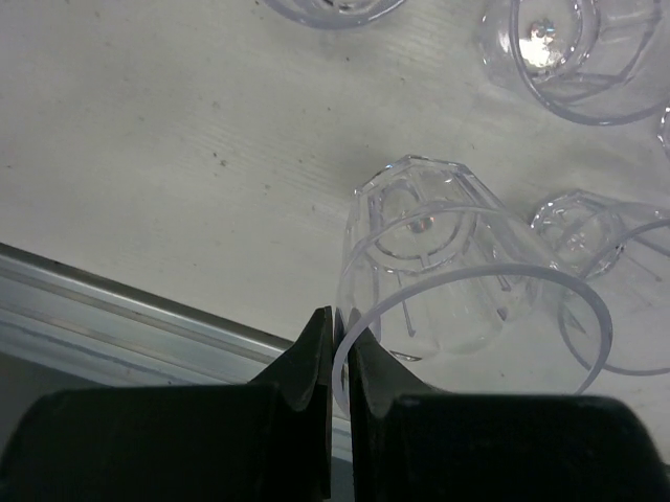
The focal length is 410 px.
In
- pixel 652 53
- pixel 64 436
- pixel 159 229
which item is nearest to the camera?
pixel 64 436

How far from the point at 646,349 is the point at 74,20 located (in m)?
0.437

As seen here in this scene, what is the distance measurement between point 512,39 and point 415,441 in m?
0.254

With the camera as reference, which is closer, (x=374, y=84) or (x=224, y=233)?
(x=374, y=84)

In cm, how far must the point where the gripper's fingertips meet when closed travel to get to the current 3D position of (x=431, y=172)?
14.2

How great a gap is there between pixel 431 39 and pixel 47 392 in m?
0.406

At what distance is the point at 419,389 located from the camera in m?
0.079

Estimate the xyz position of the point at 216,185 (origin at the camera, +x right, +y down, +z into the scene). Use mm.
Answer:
(-84, -47, 271)

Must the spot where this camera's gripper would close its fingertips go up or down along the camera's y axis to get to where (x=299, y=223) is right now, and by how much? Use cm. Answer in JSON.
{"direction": "up", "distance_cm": 4.1}

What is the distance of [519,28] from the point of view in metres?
0.225

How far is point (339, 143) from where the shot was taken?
25.6cm

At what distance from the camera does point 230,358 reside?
12.56 inches

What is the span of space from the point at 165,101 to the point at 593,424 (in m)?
0.277

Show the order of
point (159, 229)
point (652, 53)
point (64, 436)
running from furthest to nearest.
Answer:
point (159, 229) > point (652, 53) > point (64, 436)

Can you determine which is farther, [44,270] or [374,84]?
[44,270]

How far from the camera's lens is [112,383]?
333 millimetres

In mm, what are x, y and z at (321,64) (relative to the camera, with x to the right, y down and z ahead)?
(-13, -113, 238)

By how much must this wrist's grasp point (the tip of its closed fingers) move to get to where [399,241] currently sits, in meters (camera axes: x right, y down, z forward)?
(0.037, -0.029, 0.116)

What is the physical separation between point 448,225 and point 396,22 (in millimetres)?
122

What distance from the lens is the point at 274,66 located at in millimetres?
240

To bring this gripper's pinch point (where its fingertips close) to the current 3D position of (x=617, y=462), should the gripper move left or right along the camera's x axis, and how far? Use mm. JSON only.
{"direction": "right", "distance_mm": 22}

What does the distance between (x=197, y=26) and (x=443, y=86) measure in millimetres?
146

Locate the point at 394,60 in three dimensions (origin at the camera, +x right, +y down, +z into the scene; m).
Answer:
(0.029, -0.113, 0.235)

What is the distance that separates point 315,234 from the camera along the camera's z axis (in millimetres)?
280

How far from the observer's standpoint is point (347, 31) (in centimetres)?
23.1

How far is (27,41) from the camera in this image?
0.797 ft

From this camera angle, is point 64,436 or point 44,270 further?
point 44,270
